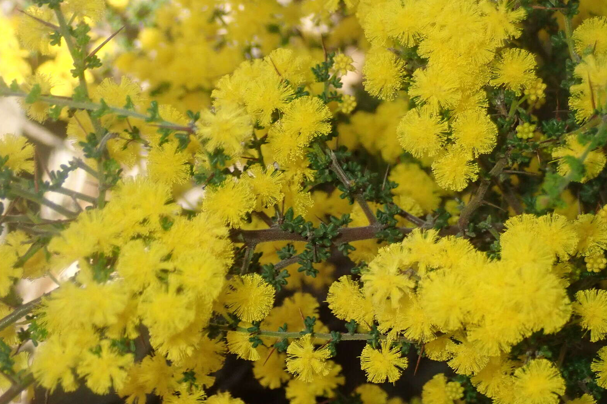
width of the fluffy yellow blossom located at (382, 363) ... 1 cm.
